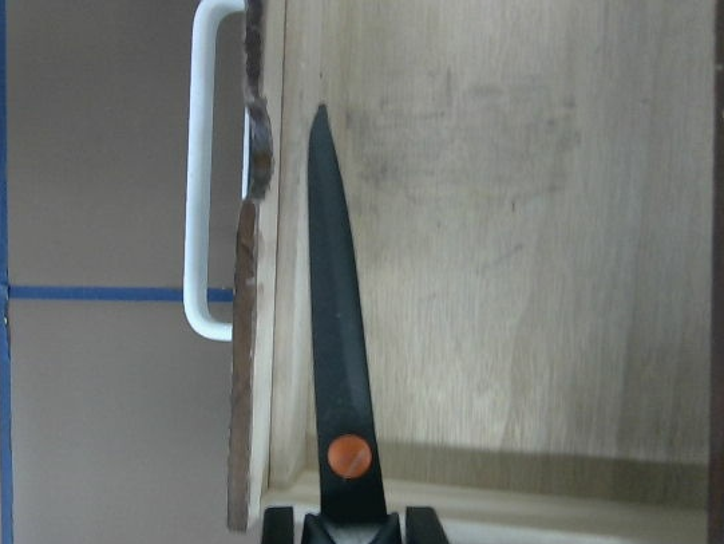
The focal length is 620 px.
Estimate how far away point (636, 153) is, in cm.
29.2
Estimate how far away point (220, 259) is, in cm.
44.5
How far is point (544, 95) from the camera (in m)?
0.299
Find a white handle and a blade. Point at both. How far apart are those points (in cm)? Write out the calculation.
White handle: at (204, 322), depth ≈ 30.0 cm
Blade: at (352, 499), depth ≈ 14.4 cm
Gap across the image ≈ 7.2 cm
Depth gap = 30.0 - 14.4 = 15.6 cm
Distance = √(gap across the image² + depth gap²) = √(7.2² + 15.6²) = 17.2 cm
